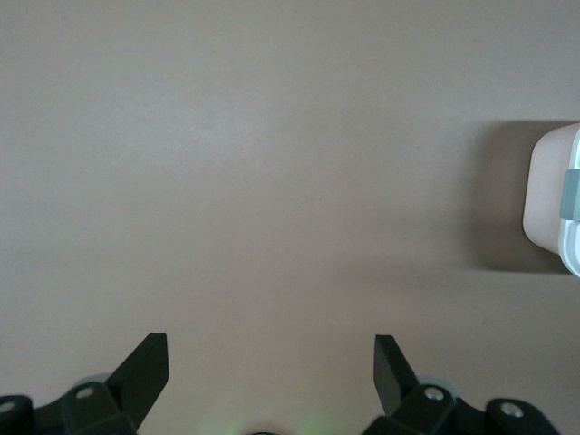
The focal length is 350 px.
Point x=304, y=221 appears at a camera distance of 62 cm.
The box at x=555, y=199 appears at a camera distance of 49 cm.
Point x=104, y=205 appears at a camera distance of 63 cm.
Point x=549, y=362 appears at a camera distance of 63 cm.
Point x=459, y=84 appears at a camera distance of 57 cm.
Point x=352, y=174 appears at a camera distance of 60 cm.
